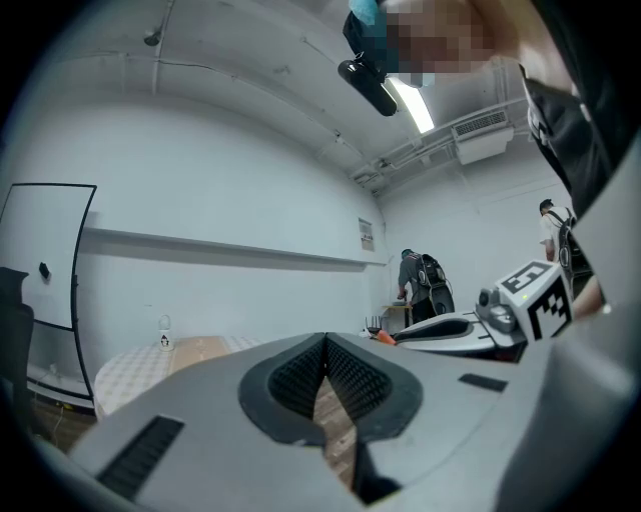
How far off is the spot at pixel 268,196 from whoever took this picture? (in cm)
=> Approx. 131.3 centimeters.
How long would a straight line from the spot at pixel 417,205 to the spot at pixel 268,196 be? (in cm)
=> Approx. 234.4 centimeters.
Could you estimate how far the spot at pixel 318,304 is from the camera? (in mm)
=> Approx. 1612 millimeters.
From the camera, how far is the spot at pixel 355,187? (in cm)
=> Approx. 235.7 centimeters.
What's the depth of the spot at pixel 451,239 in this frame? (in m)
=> Approx. 1.853 meters.
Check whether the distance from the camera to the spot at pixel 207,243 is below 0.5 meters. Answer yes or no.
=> No.
